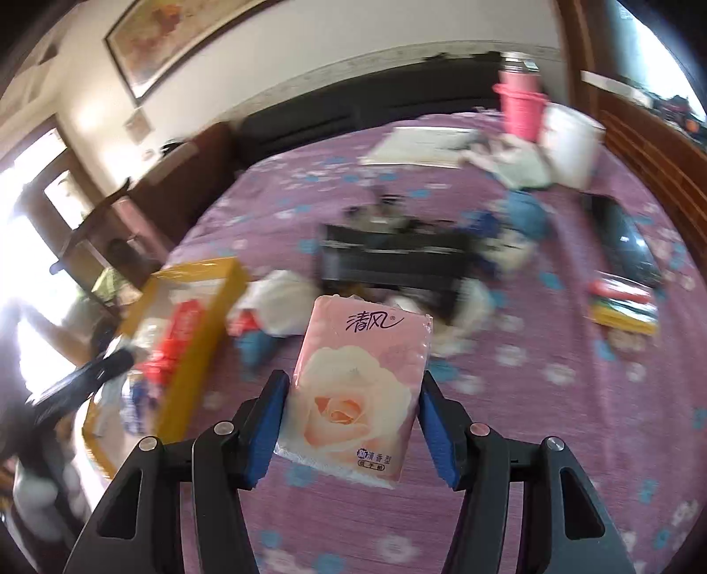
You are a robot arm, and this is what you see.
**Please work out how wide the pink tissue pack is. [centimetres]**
It's about 5.2 cm across.

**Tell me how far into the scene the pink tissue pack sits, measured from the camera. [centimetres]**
I'd estimate 10.1 cm.

